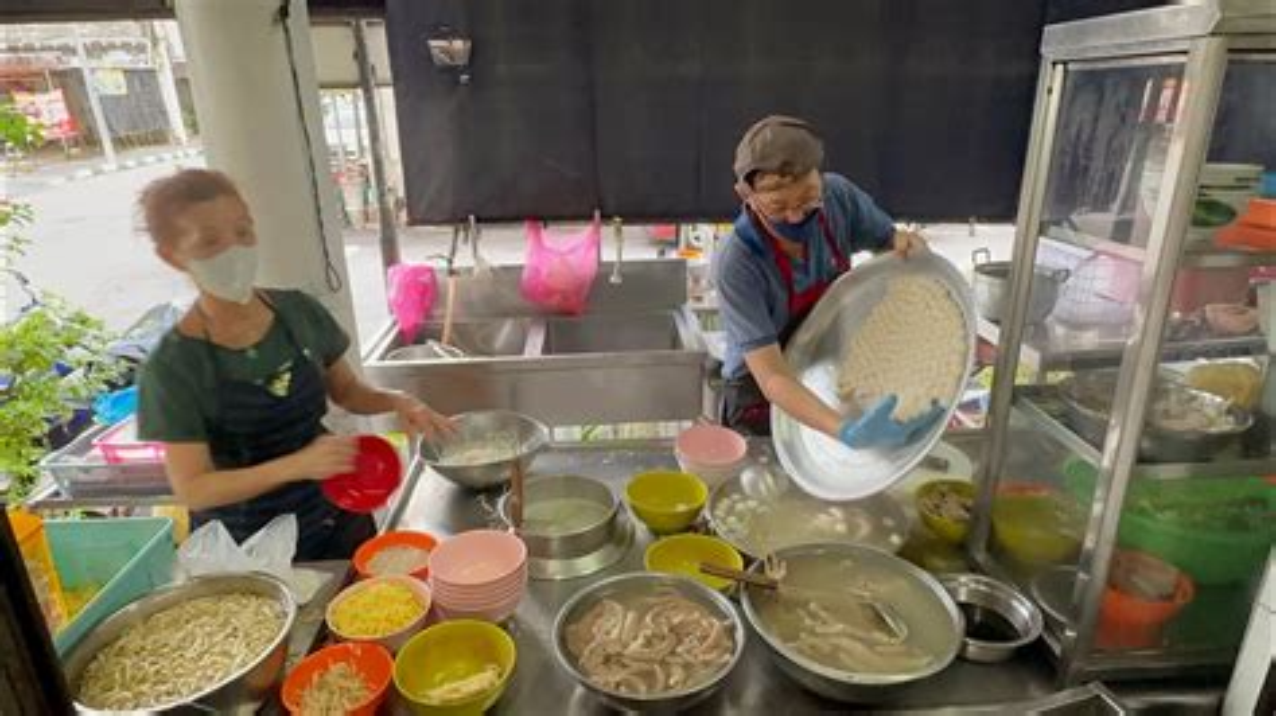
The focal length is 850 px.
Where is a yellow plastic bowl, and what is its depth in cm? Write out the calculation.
Position in the image: (693, 558)
Endpoints: (647, 550), (741, 566)
Span in pixels = sqrt((741 - 647)**2 + (566 - 550)**2) = 95 px
Real span ~ 20.1 cm
Depth = focal length * real span / span in pixels = 850 * 20.1 / 95 = 179.8 cm
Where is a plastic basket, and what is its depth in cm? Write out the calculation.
Position in the image: (109, 566)
Endpoints: (55, 636), (165, 518)
Span in pixels = sqrt((165 - 55)**2 + (636 - 518)**2) = 161 px
Real span ~ 31.9 cm
Depth = focal length * real span / span in pixels = 850 * 31.9 / 161 = 168.4 cm
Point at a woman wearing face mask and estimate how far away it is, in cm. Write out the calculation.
Position in the image: (251, 380)
Endpoints: (173, 176), (319, 558)
Span in pixels = sqrt((319 - 173)**2 + (558 - 176)**2) = 409 px
Real span ~ 88.3 cm
Depth = focal length * real span / span in pixels = 850 * 88.3 / 409 = 183.5 cm
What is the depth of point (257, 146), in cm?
272.4
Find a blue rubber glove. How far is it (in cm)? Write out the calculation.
Position in the image: (887, 426)
Endpoints: (838, 434), (946, 410)
Span in pixels = sqrt((946 - 838)**2 + (434 - 410)**2) = 111 px
Real span ~ 21.2 cm
Depth = focal length * real span / span in pixels = 850 * 21.2 / 111 = 162.3 cm
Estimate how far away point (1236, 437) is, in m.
1.570
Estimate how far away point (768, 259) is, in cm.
226.2
